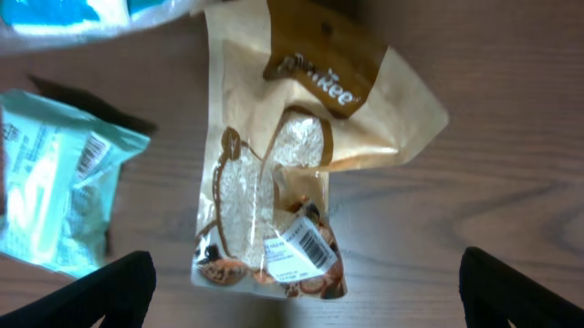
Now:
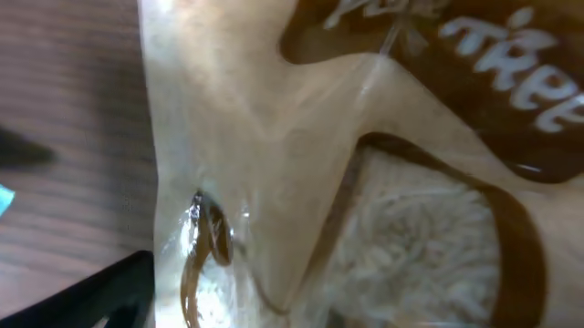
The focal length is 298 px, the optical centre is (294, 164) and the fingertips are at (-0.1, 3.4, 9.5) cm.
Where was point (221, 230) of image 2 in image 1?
[236, 143]
